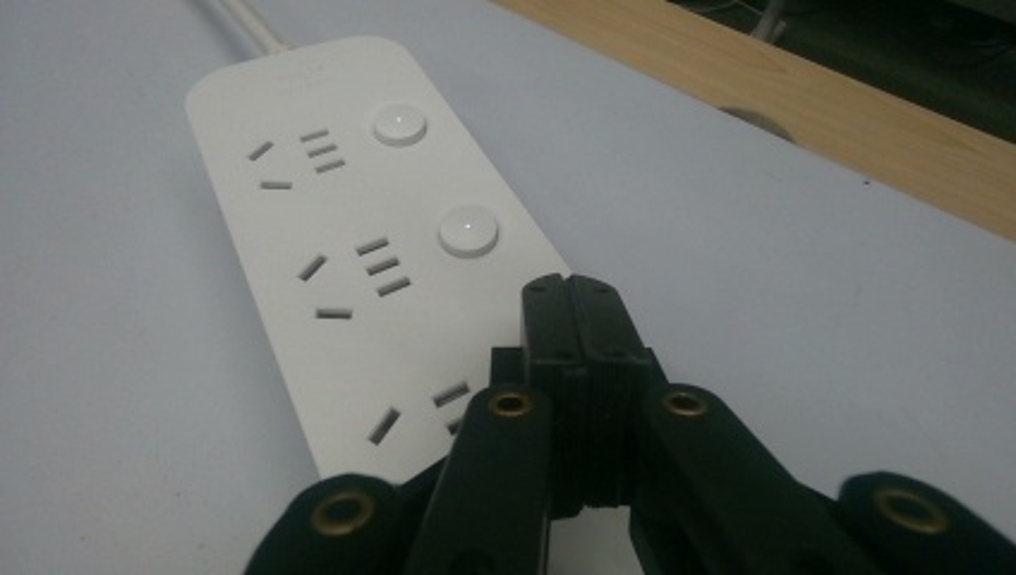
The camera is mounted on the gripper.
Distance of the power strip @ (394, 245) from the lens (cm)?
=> 12.2cm
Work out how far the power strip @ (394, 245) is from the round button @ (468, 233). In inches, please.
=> 0.7in
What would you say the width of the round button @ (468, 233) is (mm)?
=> 14mm
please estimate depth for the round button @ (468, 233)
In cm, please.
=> 12.4cm
